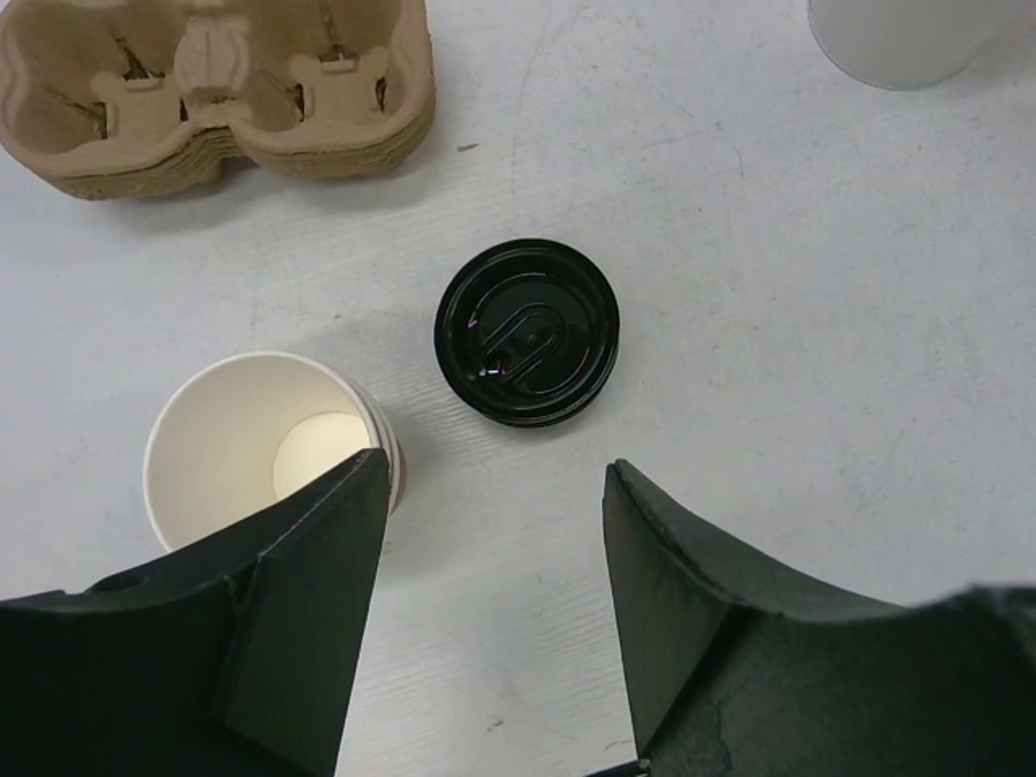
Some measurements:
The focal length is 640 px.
Prompt: If the lidless tan paper cup at 264,420 slid steadily leftward across the picture while the black lid at 526,322 stayed put, would their side-to-side gap shrink at first?
Response: No

Prompt: In pixel coordinates with the origin at the top-left and y increasing downward, which has the smaller y value: the brown cup carrier at 127,96 or the lidless tan paper cup at 264,420?
Response: The brown cup carrier

Prompt: From the viewpoint of someone looking back toward the camera, is the black lid at 526,322 left of the brown cup carrier at 127,96?
Response: Yes

Prompt: If the picture stays fixed, which way must the frame move to put the brown cup carrier at 127,96 in the centre, left or right?
Response: Left

Prompt: If the photo were a map with north at the top, would the brown cup carrier at 127,96 be south of the black lid at 526,322?
Response: No

